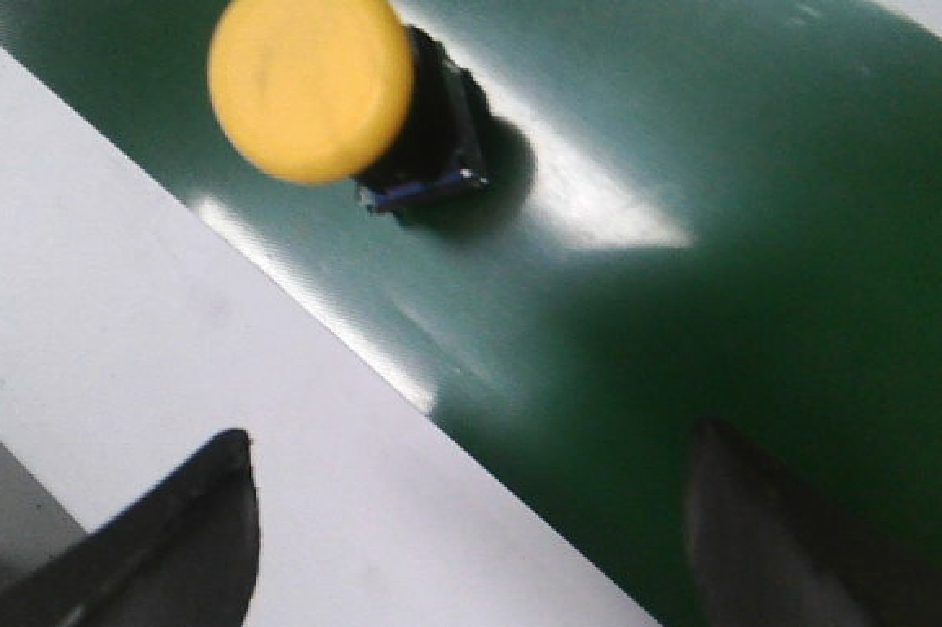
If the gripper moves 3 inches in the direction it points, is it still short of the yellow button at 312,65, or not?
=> nope
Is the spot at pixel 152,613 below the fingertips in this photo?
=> yep
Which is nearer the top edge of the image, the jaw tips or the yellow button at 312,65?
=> the yellow button at 312,65
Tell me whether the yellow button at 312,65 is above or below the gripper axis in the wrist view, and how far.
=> 2 inches up
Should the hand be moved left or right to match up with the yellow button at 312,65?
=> left
